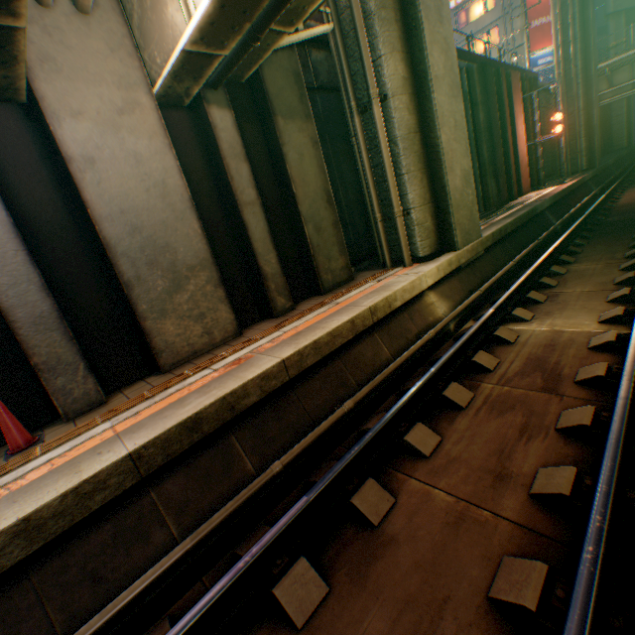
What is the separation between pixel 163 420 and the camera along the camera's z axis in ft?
11.9

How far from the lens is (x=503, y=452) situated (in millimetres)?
3398

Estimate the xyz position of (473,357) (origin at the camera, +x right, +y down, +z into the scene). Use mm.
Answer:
(2496, 642, 5070)

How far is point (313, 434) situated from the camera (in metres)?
4.20

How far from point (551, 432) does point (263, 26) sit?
20.6 ft

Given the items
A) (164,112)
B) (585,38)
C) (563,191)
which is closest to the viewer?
(164,112)

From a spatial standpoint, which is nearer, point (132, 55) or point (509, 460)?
point (509, 460)

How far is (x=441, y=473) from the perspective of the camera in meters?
3.37

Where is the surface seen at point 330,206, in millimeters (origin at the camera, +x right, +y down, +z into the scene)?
(320, -2641, 7578)

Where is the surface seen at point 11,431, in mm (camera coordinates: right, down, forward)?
(-3713, 1378, 3852)

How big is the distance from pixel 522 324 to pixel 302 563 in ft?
18.2

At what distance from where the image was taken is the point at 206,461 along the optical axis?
3.66 meters

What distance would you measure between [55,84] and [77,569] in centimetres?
566

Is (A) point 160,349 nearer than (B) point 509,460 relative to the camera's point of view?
No

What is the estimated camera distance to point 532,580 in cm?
216

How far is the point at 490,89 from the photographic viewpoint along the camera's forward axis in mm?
13852

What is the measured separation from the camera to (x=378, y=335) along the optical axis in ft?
18.9

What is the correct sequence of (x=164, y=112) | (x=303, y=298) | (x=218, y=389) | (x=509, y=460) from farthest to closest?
(x=303, y=298)
(x=164, y=112)
(x=218, y=389)
(x=509, y=460)

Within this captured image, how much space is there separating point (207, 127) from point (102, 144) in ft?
6.09

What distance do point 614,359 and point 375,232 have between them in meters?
6.10

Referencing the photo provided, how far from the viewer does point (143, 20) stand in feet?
15.4

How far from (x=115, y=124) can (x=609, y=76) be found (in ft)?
102
